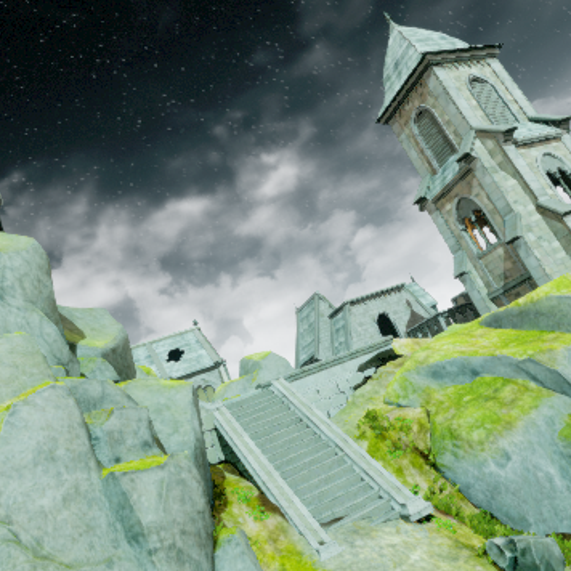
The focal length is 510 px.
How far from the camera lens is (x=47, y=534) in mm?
7551

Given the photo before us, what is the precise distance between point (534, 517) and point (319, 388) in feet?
25.4

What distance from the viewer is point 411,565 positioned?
475 inches

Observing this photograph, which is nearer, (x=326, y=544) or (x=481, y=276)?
(x=326, y=544)

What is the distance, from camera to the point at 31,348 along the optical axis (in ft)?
32.6

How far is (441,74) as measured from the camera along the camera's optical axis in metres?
28.0

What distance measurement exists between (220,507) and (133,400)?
170 inches

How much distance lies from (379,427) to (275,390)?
4.12 metres

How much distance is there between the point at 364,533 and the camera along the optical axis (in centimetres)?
1319

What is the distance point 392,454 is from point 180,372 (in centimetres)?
4176

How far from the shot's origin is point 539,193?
25.1 m

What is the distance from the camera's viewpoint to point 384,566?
12.0 metres

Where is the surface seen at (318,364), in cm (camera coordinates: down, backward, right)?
(298, -2059, 119)

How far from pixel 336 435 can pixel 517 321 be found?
848cm

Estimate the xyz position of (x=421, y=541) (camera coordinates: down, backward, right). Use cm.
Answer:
(586, -1298, 308)

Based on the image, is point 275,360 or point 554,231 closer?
point 554,231

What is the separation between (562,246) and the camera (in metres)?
24.7

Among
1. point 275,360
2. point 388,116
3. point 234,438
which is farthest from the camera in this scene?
point 388,116

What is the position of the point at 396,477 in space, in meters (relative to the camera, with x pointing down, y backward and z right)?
(5.46, -15.94, 3.15)

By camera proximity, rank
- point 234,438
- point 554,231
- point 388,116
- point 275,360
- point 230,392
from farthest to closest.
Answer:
point 388,116, point 275,360, point 230,392, point 554,231, point 234,438

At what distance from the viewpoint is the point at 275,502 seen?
14360mm

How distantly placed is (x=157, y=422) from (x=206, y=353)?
46.5m

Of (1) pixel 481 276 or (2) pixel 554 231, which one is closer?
(2) pixel 554 231
